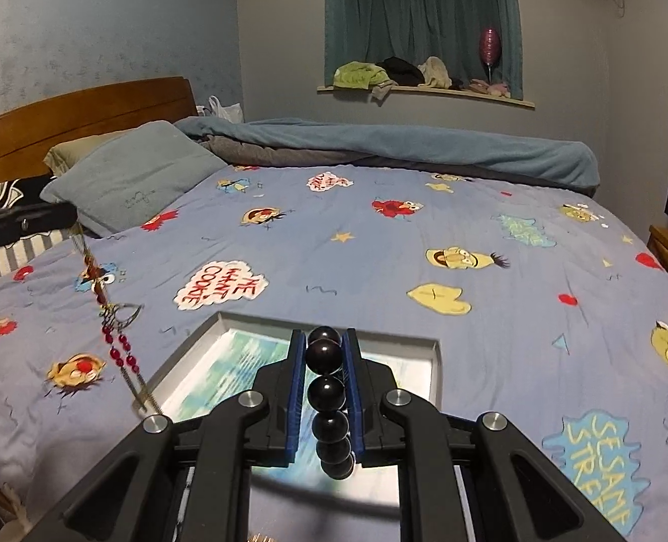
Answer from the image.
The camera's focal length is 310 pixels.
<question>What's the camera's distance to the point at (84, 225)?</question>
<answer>70.1 centimeters</answer>
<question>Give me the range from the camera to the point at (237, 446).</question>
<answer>6.2 centimeters</answer>
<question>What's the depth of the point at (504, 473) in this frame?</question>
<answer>5.1 centimeters</answer>
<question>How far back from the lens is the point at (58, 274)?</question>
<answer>54.1 centimeters</answer>
